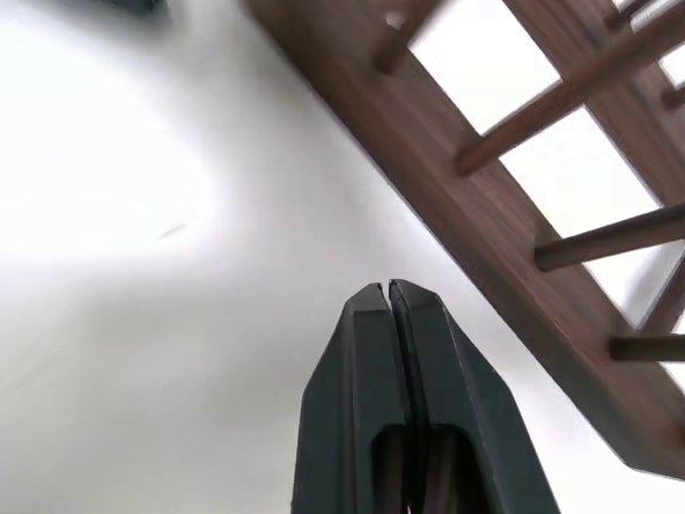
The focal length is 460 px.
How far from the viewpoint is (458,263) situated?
145 mm

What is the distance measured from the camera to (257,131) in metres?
0.131

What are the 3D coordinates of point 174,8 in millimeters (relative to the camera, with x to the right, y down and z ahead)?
(-46, -68, 124)

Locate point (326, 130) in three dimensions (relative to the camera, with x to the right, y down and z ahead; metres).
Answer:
(-0.005, -0.038, 0.139)

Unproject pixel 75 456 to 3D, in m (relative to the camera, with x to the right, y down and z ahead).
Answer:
(-0.059, 0.044, 0.101)

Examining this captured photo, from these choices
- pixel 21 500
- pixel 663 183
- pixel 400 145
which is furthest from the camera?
pixel 663 183

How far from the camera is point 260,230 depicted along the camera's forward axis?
0.413 ft

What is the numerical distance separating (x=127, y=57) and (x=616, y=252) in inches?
5.23

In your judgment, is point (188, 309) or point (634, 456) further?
point (634, 456)

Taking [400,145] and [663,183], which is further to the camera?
[663,183]

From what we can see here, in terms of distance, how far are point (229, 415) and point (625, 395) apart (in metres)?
0.121

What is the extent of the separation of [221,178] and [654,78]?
0.573ft

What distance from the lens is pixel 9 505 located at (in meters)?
0.095

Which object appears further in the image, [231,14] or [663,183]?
[663,183]

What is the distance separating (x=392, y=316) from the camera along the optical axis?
8.3 centimetres

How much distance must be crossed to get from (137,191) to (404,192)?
2.93 inches

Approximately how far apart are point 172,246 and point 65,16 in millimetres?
63

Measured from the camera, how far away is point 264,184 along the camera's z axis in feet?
0.423

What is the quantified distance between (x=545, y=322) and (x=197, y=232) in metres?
0.105

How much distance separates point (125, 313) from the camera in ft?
0.359

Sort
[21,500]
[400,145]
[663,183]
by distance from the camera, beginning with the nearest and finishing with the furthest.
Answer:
[21,500], [400,145], [663,183]

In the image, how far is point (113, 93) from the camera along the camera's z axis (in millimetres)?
117

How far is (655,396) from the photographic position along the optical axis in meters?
0.146
